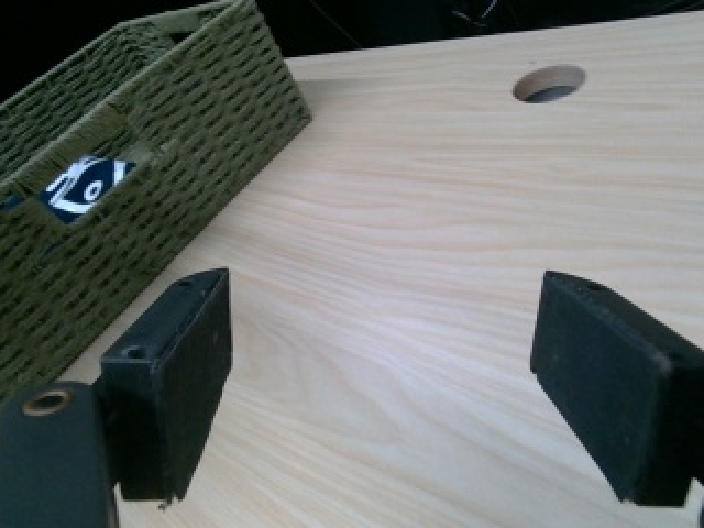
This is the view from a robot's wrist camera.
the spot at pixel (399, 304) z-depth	10 inches
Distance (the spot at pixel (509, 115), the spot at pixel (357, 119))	5 inches
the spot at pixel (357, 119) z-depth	17 inches
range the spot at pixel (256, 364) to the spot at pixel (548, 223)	7 inches
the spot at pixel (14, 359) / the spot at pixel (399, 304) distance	10 inches
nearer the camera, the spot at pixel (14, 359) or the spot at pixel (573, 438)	the spot at pixel (573, 438)
